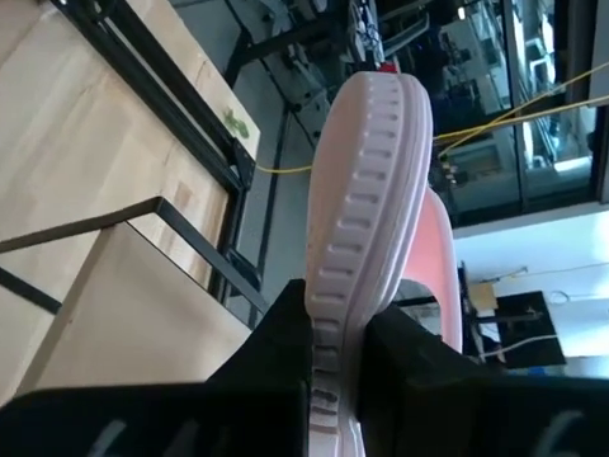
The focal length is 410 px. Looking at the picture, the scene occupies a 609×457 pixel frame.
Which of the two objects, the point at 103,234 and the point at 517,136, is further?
the point at 517,136

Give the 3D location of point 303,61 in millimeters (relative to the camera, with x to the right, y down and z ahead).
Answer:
(-8, -1413, 3466)

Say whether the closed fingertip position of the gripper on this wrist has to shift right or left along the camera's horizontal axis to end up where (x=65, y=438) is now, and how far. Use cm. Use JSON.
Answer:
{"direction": "left", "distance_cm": 2.9}

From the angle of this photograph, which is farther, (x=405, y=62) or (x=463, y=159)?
(x=463, y=159)

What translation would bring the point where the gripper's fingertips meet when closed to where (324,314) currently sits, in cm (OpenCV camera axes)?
(-0.4, -0.1, -2.6)

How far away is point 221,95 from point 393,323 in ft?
2.07

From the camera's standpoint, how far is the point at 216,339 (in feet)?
0.93

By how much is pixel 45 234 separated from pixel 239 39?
2.73 metres

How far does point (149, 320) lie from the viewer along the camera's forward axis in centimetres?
23.3

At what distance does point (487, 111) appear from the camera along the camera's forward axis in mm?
4174

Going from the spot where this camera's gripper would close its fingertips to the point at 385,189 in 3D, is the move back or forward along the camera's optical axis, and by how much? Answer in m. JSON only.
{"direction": "back", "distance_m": 0.029}

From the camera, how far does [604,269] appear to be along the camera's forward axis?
4.82m

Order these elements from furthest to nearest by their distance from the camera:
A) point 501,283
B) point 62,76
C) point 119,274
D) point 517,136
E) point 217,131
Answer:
point 501,283 > point 517,136 > point 217,131 > point 62,76 > point 119,274

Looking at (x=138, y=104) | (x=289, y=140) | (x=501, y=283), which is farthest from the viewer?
(x=501, y=283)

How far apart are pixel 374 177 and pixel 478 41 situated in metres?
4.29

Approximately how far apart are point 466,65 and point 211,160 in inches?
155.50

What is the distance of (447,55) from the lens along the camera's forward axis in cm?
381.8

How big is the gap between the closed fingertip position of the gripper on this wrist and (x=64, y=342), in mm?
144

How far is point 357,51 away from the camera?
80.67 inches

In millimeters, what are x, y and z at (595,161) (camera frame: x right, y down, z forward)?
(3265, -749, 4647)

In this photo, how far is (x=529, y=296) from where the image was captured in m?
2.96

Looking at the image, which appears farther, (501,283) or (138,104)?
(501,283)

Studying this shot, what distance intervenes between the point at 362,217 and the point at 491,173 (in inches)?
214.40

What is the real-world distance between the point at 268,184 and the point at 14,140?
7.805 ft

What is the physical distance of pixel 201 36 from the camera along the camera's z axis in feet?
7.43

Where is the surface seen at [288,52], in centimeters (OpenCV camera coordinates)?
(-13.1, -142.4, 331.3)

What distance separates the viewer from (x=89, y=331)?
19.7 centimetres
